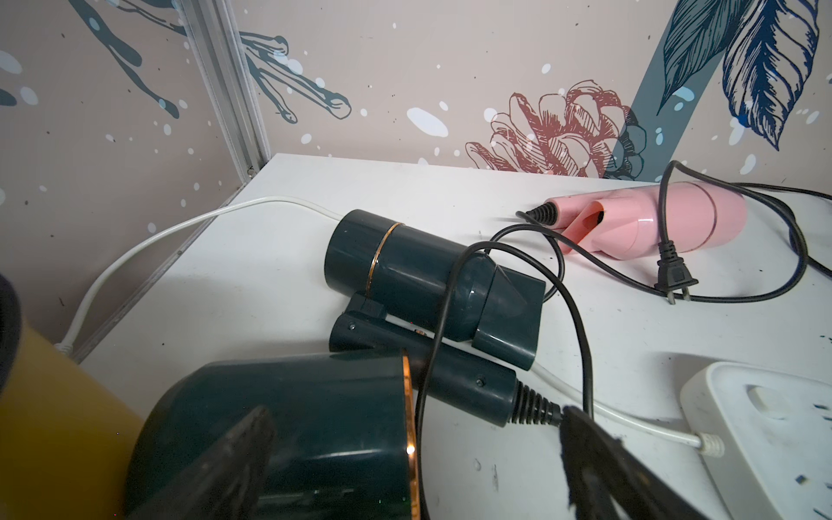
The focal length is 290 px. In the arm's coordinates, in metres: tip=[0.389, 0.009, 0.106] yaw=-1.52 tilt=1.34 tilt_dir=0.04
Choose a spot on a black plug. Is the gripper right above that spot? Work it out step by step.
Black plug: pixel (674, 275)
Spot straight below the gripper: (411, 450)
Gap right in the picture ≈ 0.231 m
Gap up in the picture ≈ 0.145 m
Picture right, in the arm's axes = (cos(yaw), sin(yaw)) = (cos(-1.52), sin(-1.52)) = (0.051, -0.999)
Picture up, in the arm's axes = (-sin(yaw), cos(yaw)) = (0.999, 0.051)
Move = gap right · picture right + gap up · picture up = 0.231 · (0.051, -0.999) + 0.145 · (0.999, 0.051) = (0.157, -0.223) m
New position = tip + move = (0.389, 0.009) + (0.157, -0.223) = (0.546, -0.214) m
Distance to move = √(0.157² + (-0.223)²) = 0.273 m
Lined up (within 0.02 m)? 0.273 ≥ 0.02, so no
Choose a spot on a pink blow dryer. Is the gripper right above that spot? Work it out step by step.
Pink blow dryer: pixel (608, 221)
Spot straight below the gripper: (411, 450)
Gap right in the picture ≈ 0.174 m
Gap up in the picture ≈ 0.177 m
Picture right, in the arm's axes = (cos(yaw), sin(yaw)) = (cos(-1.52), sin(-1.52)) = (0.051, -0.999)
Picture up, in the arm's axes = (-sin(yaw), cos(yaw)) = (0.999, 0.051)
Move = gap right · picture right + gap up · picture up = 0.174 · (0.051, -0.999) + 0.177 · (0.999, 0.051) = (0.186, -0.165) m
New position = tip + move = (0.389, 0.009) + (0.186, -0.165) = (0.575, -0.156) m
Distance to move = √(0.186² + (-0.165)²) = 0.249 m
Lined up (within 0.02 m)? 0.249 ≥ 0.02, so no
